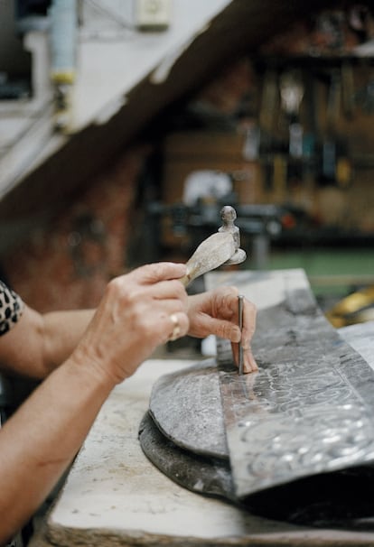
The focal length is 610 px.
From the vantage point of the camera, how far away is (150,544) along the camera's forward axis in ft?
2.77

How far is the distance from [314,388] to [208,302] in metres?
0.36

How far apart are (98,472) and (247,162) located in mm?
4537

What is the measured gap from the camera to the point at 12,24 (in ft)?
15.1

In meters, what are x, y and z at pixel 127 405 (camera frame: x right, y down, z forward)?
(-0.13, 0.30, 1.39)

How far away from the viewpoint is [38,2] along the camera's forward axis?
3.61 metres

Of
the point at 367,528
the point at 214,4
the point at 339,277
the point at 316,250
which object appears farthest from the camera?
the point at 316,250

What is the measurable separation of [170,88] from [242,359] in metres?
3.78

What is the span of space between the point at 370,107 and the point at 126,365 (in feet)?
15.8

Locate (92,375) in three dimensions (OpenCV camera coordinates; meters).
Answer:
(-0.15, 0.16, 0.94)

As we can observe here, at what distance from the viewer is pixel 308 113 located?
5246 mm

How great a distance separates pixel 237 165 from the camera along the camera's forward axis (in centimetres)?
532

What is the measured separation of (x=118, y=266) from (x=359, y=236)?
211 cm

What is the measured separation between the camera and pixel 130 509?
908 mm

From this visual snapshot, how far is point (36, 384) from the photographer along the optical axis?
8.66 feet

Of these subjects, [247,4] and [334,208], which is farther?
[334,208]

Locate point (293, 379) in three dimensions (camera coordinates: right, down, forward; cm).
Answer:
(19, 19, 109)

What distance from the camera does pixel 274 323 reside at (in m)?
1.51

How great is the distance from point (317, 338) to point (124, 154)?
14.7 ft

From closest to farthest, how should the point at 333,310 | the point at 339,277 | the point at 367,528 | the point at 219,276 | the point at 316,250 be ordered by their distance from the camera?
the point at 367,528 < the point at 219,276 < the point at 333,310 < the point at 339,277 < the point at 316,250

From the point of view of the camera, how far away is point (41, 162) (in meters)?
3.75

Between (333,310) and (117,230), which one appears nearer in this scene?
(333,310)
